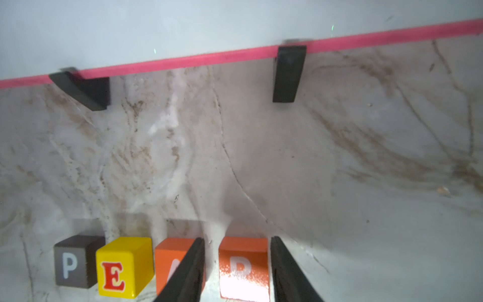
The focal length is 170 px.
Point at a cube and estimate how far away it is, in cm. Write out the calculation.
Pixel: (242, 253)
Opposite edges: (219, 269), (268, 269)
Size in pixels = 268 - 219 = 49 px
Physical size ≈ 2.8 cm
Depth = focal length · physical size / size in pixels = 170 · 2.8 / 49 = 9.7 cm
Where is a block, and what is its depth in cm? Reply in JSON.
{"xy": [74, 252], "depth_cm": 12.5}
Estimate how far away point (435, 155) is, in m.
0.094
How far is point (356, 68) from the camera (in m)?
0.101
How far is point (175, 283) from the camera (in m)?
0.064
